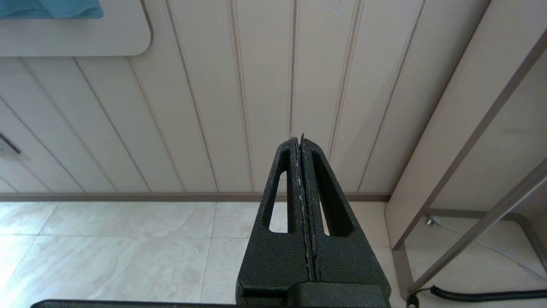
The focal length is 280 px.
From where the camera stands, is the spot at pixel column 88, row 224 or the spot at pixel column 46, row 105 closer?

the spot at pixel column 46, row 105

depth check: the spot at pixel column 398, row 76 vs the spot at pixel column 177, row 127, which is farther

the spot at pixel column 177, row 127

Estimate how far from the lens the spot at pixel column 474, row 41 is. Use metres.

approx. 0.509 metres

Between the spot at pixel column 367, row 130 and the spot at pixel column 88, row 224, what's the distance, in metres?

approx. 0.891 metres

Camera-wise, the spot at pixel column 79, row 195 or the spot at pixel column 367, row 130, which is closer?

the spot at pixel column 367, row 130

